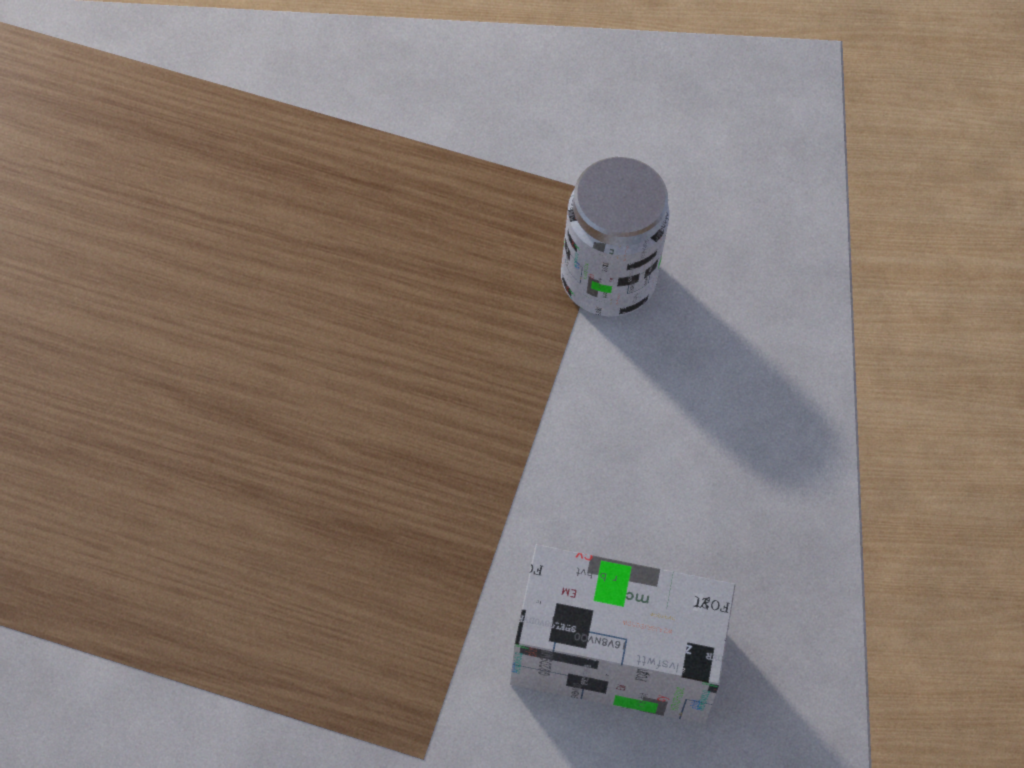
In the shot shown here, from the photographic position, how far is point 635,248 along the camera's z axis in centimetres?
137.7

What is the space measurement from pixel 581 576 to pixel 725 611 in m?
0.088

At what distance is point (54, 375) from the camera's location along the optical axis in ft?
4.657

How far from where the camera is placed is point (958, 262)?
7.492 feet

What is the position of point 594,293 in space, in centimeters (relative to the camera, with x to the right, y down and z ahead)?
(5.4, -6.0, 142.6)

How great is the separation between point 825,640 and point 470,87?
472mm

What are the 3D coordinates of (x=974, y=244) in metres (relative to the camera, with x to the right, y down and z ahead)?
(0.491, -0.148, 2.295)

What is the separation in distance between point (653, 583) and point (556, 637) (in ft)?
0.223

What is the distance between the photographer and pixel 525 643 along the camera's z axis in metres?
1.269

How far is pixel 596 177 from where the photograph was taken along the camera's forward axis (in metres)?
1.379

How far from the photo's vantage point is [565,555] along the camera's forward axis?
51.01 inches

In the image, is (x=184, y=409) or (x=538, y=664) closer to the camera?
(x=538, y=664)

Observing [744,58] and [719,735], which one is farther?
[744,58]

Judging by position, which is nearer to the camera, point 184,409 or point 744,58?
point 184,409

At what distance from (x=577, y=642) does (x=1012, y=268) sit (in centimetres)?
115.7

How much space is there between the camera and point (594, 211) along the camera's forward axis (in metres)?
1.368

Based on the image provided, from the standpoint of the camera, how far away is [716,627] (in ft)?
4.194
